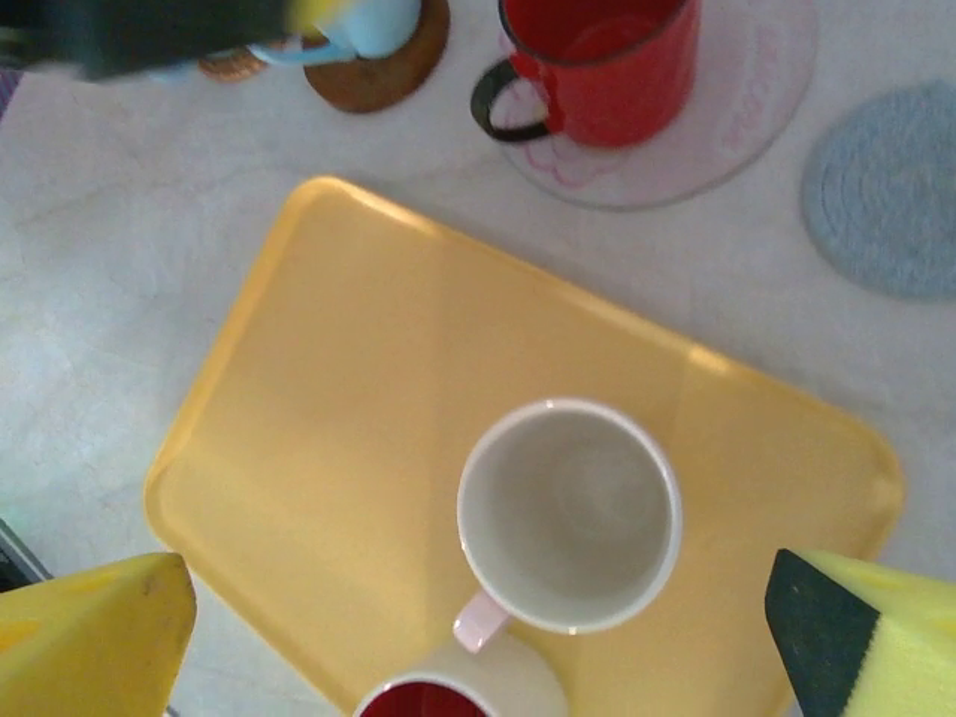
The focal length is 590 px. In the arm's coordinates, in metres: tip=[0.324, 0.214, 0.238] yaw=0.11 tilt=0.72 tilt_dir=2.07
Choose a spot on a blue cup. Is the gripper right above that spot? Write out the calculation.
Blue cup: at (372, 30)
Spot straight below the gripper: (614, 511)
Error right in the image ≈ -0.125 m
Error up in the image ≈ 0.284 m
Image right, in the arm's axes = (cos(yaw), sin(yaw)) = (cos(0.11), sin(0.11)) = (0.994, 0.110)
Image up, in the arm's axes = (-sin(yaw), cos(yaw)) = (-0.110, 0.994)
Move = error right × image right + error up × image up = -0.125 × (0.994, 0.110) + 0.284 × (-0.110, 0.994) = (-0.155, 0.269) m
New position = tip + move = (0.324, 0.214) + (-0.155, 0.269) = (0.169, 0.483) m
Distance to move = √((-0.155)² + 0.269²) = 0.310 m
Lined up (within 0.02 m)? 0.310 ≥ 0.02, so no
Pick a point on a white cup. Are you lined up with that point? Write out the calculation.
White cup: at (568, 516)
Spot straight below the gripper: (614, 511)
Error right in the image ≈ -0.023 m
Error up in the image ≈ -0.002 m
Image right, in the arm's axes = (cos(yaw), sin(yaw)) = (cos(0.11), sin(0.11)) = (0.994, 0.110)
Image up, in the arm's axes = (-sin(yaw), cos(yaw)) = (-0.110, 0.994)
Move = error right × image right + error up × image up = -0.023 × (0.994, 0.110) + (-0.002) × (-0.110, 0.994) = (-0.023, -0.005) m
New position = tip + move = (0.324, 0.214) + (-0.023, -0.005) = (0.301, 0.209) m
Distance to move = √((-0.023)² + (-0.005)²) = 0.024 m
Lined up (within 0.02 m)? 0.024 ≥ 0.02, so no
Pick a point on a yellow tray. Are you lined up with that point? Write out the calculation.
Yellow tray: at (329, 387)
Spot straight below the gripper: (614, 511)
Error right in the image ≈ -0.173 m
Error up in the image ≈ 0.073 m
Image right, in the arm's axes = (cos(yaw), sin(yaw)) = (cos(0.11), sin(0.11)) = (0.994, 0.110)
Image up, in the arm's axes = (-sin(yaw), cos(yaw)) = (-0.110, 0.994)
Move = error right × image right + error up × image up = -0.173 × (0.994, 0.110) + 0.073 × (-0.110, 0.994) = (-0.180, 0.054) m
New position = tip + move = (0.324, 0.214) + (-0.180, 0.054) = (0.144, 0.268) m
Distance to move = √((-0.180)² + 0.054²) = 0.188 m
Lined up (within 0.02 m)? 0.188 ≥ 0.02, so no
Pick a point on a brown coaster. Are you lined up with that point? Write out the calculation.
Brown coaster: at (380, 75)
Spot straight below the gripper: (614, 511)
Error right in the image ≈ -0.135 m
Error up in the image ≈ 0.279 m
Image right, in the arm's axes = (cos(yaw), sin(yaw)) = (cos(0.11), sin(0.11)) = (0.994, 0.110)
Image up, in the arm's axes = (-sin(yaw), cos(yaw)) = (-0.110, 0.994)
Move = error right × image right + error up × image up = -0.135 × (0.994, 0.110) + 0.279 × (-0.110, 0.994) = (-0.165, 0.262) m
New position = tip + move = (0.324, 0.214) + (-0.165, 0.262) = (0.159, 0.476) m
Distance to move = √((-0.165)² + 0.262²) = 0.310 m
Lined up (within 0.02 m)? 0.310 ≥ 0.02, so no
